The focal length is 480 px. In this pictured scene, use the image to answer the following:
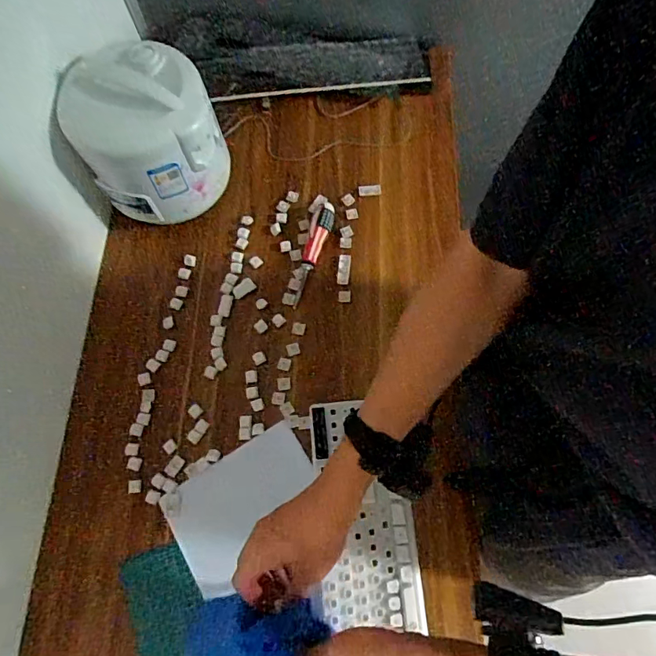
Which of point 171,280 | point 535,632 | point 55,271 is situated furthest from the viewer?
point 55,271

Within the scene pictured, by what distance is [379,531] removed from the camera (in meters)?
0.638

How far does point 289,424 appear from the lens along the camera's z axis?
2.300 ft

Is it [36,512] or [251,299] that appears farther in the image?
[36,512]

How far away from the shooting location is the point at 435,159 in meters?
0.859

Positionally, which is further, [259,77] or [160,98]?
[259,77]

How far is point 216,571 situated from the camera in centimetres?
63.5

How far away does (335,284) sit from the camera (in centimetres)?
77.5

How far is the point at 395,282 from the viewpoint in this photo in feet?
2.595

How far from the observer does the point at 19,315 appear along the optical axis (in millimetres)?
894

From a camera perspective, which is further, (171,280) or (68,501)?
(171,280)

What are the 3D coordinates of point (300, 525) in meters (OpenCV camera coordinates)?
(-0.025, 0.183, 0.444)

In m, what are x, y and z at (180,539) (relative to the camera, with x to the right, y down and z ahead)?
(-0.201, 0.289, 0.654)

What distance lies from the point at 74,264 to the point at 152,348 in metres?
0.299

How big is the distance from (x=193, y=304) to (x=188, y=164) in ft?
0.717

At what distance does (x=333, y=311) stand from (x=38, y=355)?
595 mm

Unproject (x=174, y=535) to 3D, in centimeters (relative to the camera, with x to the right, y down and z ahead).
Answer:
(-21.1, 28.5, 65.8)

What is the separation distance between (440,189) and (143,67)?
52.9cm

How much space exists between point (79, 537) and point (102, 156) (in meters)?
0.533

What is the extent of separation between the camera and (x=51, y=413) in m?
0.958

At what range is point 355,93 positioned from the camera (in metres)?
0.886

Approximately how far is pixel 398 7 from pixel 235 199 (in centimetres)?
42.4

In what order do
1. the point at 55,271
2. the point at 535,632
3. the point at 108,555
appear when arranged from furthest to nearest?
the point at 55,271
the point at 108,555
the point at 535,632
